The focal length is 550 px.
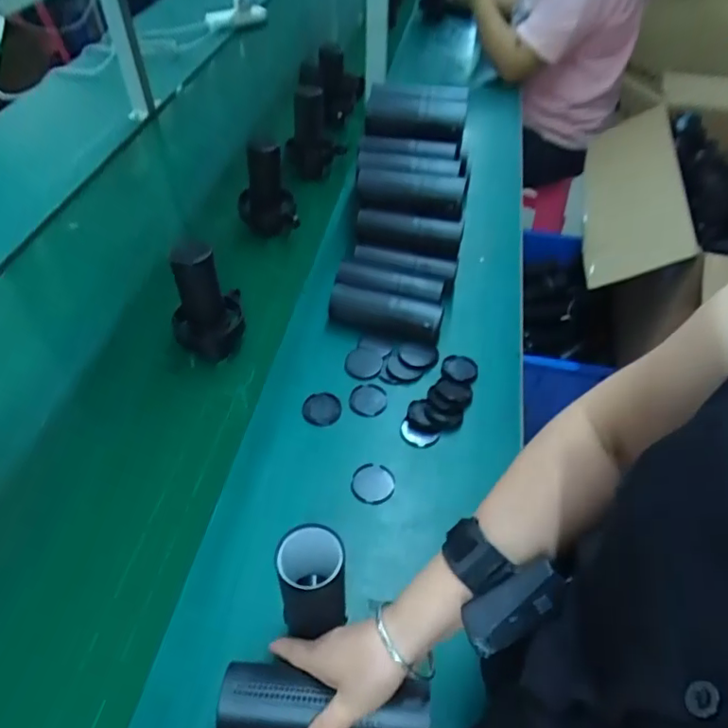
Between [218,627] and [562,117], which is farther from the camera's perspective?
[562,117]

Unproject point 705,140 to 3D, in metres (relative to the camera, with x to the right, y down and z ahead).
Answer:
(0.953, -0.624, 1.538)

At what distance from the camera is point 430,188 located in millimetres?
853

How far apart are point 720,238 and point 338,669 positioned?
1409 millimetres

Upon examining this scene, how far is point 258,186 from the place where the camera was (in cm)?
95.1

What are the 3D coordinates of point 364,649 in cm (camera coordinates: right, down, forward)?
(0.0, 20.6, 39.9)

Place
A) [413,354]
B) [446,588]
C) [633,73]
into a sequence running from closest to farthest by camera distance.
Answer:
1. [446,588]
2. [413,354]
3. [633,73]

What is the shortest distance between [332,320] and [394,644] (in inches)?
20.06

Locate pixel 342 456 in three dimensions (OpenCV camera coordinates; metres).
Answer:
(-0.026, 0.112, 0.669)

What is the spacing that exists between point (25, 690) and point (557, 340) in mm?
1342

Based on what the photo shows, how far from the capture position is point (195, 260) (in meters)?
0.68

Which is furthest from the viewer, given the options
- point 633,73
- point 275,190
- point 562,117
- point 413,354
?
point 633,73

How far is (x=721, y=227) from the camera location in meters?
1.33

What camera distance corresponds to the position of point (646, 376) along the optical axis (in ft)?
1.19

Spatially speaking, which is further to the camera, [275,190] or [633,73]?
[633,73]

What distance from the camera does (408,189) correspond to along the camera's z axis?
0.85m

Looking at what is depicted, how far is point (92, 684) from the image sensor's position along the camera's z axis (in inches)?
32.68

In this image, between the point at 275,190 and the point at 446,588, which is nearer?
the point at 446,588

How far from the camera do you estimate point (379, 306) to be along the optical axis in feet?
2.60

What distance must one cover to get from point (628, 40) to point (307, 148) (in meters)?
1.63

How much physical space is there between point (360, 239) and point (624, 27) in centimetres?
172.7

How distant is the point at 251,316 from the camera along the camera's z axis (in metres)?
0.92

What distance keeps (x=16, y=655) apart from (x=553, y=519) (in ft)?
2.76
